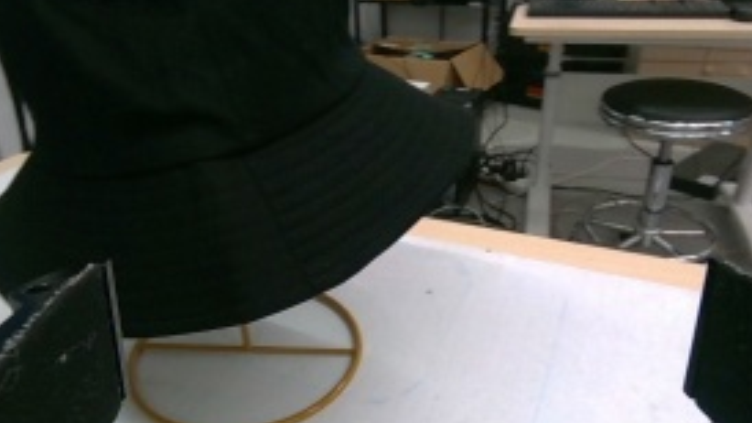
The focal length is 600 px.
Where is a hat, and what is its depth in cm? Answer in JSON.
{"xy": [240, 160], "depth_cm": 23.0}
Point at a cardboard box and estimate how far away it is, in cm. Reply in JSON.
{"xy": [435, 64], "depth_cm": 252.9}
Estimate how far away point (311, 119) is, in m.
0.243
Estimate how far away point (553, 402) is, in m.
0.342
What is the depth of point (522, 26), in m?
1.303
